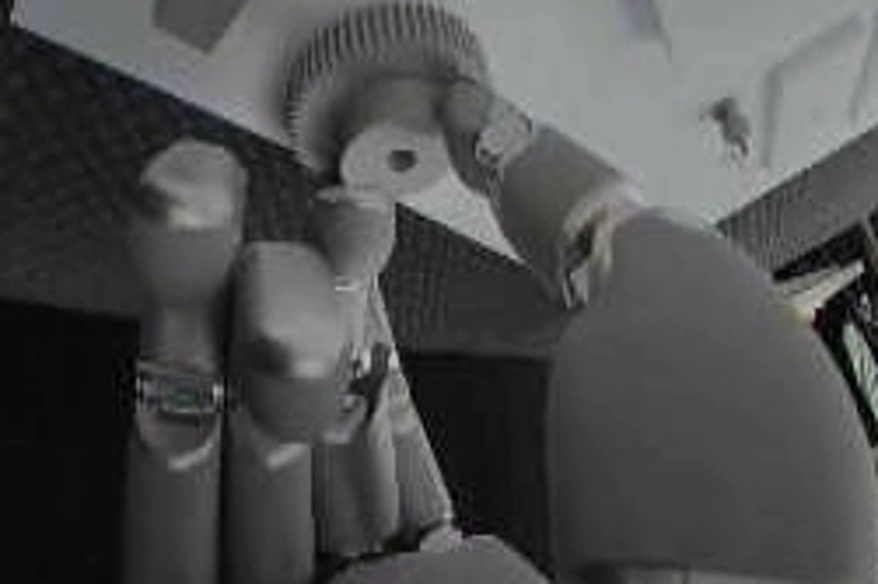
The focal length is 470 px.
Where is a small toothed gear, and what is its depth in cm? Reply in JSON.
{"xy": [362, 47], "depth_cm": 10.7}
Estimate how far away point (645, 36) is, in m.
0.145
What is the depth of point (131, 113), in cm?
11.3
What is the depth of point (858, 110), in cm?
22.2
